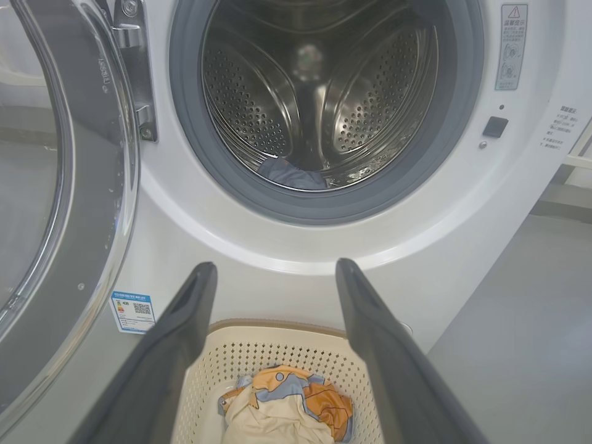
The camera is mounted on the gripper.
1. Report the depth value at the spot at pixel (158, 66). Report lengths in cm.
about 29.3cm
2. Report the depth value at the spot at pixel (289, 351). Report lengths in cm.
about 48.9cm
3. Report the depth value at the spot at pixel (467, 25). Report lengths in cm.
about 28.1cm
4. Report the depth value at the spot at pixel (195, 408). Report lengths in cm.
about 42.1cm
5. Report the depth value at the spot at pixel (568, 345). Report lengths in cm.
about 70.2cm
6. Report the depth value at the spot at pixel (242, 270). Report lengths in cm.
about 43.7cm
